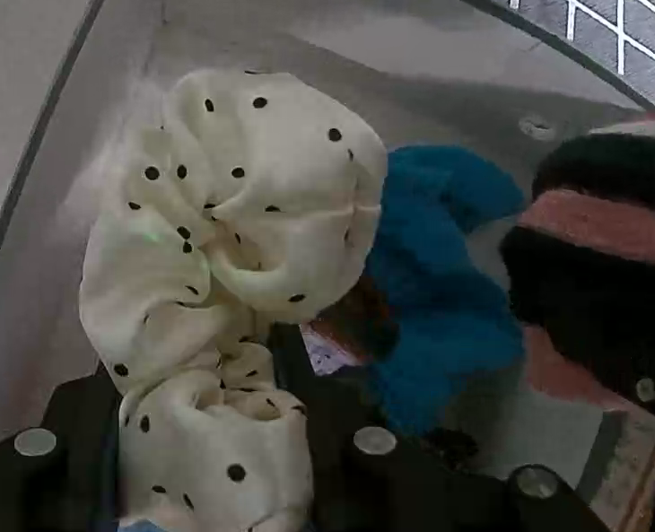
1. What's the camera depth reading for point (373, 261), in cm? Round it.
About 22 cm.
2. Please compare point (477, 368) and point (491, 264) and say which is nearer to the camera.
Pretty sure it's point (477, 368).
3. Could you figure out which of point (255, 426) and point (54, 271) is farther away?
Point (54, 271), it's more distant.
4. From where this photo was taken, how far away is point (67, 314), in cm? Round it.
It's 21 cm away.
